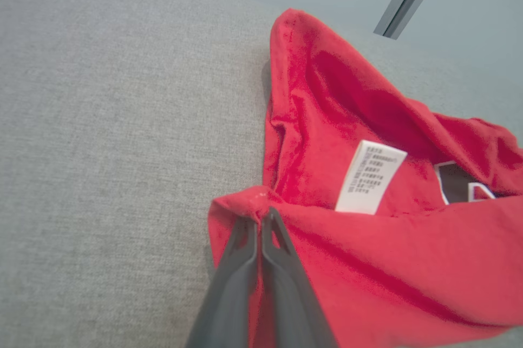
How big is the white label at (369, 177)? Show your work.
True size ≈ 3.4 cm
Edge pixels: (355, 212), (384, 145)
Size in the image = √((384 - 355)² + (212 - 145)²) = 73 px
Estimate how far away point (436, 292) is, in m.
0.124
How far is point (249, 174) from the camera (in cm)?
15.3
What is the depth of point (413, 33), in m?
0.637
